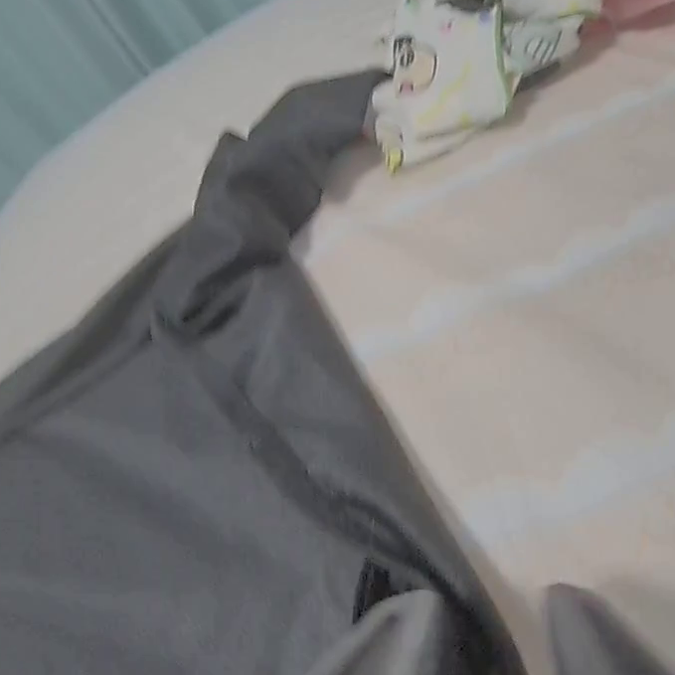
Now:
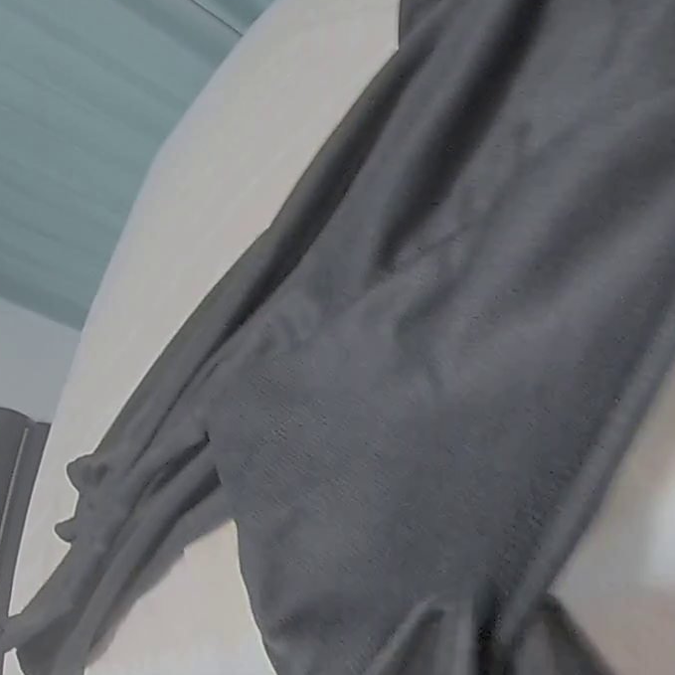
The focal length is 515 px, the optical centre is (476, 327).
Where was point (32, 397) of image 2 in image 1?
out of view
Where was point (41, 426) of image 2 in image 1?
out of view
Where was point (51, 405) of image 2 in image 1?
out of view
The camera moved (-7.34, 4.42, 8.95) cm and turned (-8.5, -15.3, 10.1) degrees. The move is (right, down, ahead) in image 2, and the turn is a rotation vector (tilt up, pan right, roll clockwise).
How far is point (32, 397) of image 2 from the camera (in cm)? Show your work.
In image 1: out of view, so can't triangulate
Depth by eye ≈ 177.1 cm
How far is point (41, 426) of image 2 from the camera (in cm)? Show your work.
In image 1: out of view, so can't triangulate
Depth by eye ≈ 175.0 cm
